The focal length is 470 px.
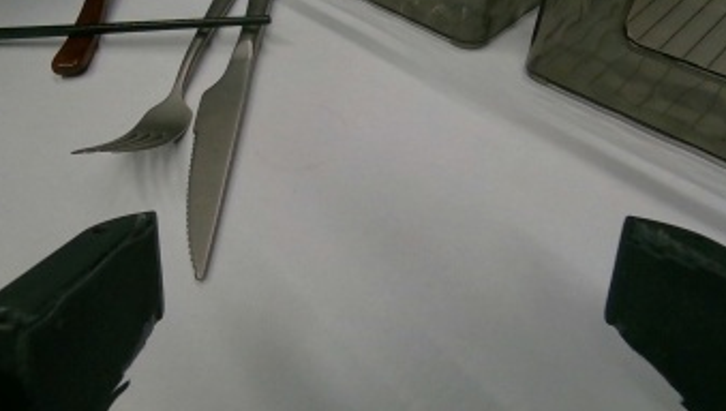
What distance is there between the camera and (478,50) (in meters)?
0.220

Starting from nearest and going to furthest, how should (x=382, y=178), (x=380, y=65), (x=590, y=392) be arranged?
(x=590, y=392)
(x=382, y=178)
(x=380, y=65)

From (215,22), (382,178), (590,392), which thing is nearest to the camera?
(590,392)

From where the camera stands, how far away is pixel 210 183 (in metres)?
0.176

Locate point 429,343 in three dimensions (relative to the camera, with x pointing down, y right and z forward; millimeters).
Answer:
(40, 19, 137)

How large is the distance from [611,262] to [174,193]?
154 mm

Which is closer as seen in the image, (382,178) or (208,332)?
(208,332)

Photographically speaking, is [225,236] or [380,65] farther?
[380,65]

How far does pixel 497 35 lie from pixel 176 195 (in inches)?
6.54

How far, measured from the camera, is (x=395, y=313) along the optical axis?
0.143 m

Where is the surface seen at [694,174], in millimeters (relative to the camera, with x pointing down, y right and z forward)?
(-11, 116, 170)

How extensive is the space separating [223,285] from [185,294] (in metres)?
0.013

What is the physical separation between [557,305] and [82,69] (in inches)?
9.48

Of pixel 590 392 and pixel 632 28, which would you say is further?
pixel 632 28

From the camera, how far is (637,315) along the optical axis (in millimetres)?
80

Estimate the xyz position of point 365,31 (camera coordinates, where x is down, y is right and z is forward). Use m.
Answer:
(-0.089, 0.001, 0.235)

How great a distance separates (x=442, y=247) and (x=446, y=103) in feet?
0.236

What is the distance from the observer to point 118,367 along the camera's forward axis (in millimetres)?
71

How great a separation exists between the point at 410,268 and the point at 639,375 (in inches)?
2.66

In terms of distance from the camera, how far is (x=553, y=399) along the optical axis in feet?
0.415

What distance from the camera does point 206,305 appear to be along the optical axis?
0.147 metres

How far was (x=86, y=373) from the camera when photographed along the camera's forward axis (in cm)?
6.2

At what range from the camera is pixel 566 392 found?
0.127 m
